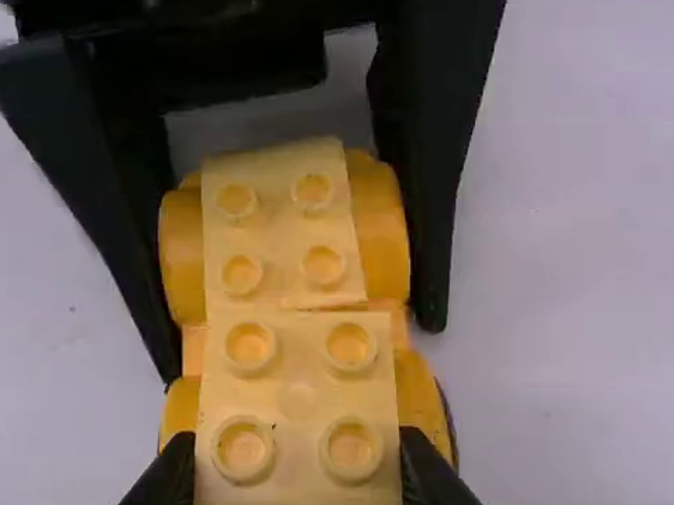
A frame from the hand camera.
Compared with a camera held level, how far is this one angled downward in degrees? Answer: About 66 degrees.
